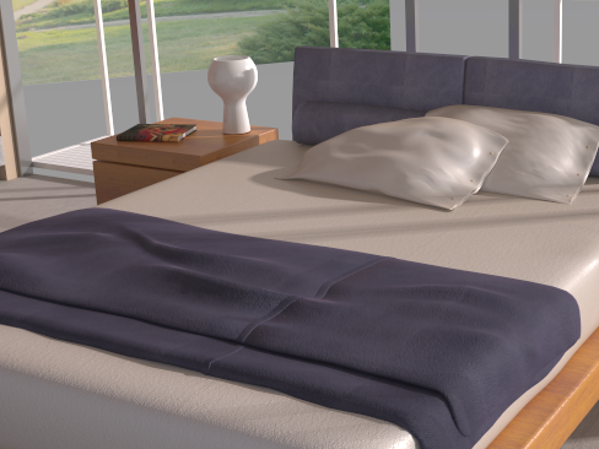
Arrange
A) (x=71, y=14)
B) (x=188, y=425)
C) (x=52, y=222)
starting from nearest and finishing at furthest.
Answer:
(x=188, y=425), (x=52, y=222), (x=71, y=14)

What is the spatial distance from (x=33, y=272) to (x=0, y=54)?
3.56 metres

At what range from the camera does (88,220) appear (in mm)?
3714

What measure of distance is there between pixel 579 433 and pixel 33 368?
1652 millimetres

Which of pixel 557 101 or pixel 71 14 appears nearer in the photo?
pixel 557 101

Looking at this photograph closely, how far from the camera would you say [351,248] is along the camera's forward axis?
3.38 m

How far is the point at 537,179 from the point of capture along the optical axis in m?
3.80

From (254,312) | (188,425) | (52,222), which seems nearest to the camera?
(188,425)

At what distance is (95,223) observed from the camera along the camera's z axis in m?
3.67

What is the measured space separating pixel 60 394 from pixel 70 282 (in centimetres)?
59

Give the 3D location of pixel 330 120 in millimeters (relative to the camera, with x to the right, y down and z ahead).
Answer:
(131, -432, 4529)

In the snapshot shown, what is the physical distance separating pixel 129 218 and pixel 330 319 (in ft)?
3.81

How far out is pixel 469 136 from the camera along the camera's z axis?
3934mm

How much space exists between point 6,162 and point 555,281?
436cm

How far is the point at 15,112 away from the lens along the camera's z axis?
657 centimetres

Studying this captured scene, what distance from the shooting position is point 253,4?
23.9m

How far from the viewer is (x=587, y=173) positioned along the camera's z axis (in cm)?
384

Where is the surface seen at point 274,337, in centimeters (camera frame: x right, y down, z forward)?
(-6, 28, 268)

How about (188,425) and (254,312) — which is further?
(254,312)

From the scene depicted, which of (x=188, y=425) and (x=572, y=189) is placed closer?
(x=188, y=425)

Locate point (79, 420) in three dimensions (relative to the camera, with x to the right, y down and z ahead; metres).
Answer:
(-0.50, 0.45, 2.59)

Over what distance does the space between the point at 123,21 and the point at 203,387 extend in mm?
21507

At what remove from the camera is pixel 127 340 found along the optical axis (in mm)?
2758
